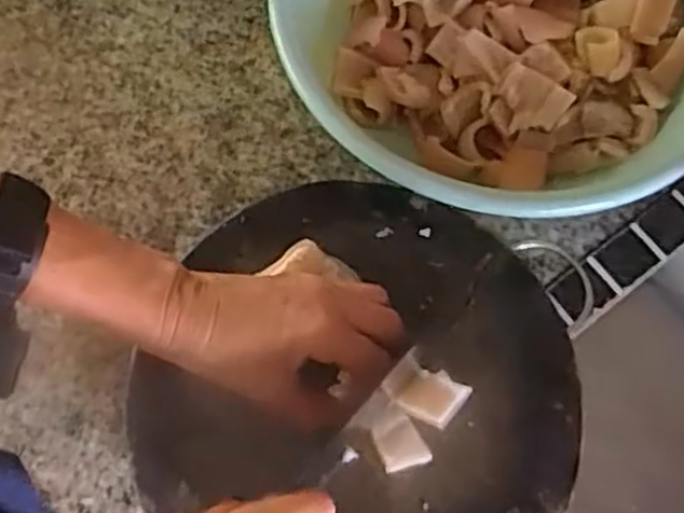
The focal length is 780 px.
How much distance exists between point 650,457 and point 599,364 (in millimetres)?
84

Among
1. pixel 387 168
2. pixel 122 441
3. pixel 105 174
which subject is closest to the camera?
pixel 387 168

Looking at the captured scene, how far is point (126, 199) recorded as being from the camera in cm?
53.6

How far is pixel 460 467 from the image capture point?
1.491 ft

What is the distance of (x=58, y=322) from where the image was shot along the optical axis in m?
0.514

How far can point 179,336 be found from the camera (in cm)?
39.8

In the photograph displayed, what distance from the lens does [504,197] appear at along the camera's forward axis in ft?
1.454

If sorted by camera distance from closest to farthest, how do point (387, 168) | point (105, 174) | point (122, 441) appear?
point (387, 168)
point (122, 441)
point (105, 174)

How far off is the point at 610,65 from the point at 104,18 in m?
0.368

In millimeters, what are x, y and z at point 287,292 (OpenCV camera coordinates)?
(-29, 18, 407)

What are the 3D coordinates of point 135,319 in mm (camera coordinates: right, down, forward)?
(-103, 31, 391)

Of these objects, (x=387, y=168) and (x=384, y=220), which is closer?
(x=387, y=168)

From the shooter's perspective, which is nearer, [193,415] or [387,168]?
[387,168]

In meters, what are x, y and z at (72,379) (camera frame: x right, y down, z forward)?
(-0.171, 0.077, 0.498)

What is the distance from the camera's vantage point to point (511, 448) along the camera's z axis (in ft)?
1.497

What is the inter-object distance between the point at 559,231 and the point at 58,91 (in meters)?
0.370

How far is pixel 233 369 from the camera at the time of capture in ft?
1.333

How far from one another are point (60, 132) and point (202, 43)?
0.403 feet

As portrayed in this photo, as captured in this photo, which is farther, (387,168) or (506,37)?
(506,37)

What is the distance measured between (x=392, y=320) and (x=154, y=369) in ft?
0.562

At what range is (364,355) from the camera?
1.354ft

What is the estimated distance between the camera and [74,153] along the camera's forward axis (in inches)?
21.42

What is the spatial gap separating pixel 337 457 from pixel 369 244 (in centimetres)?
12.8
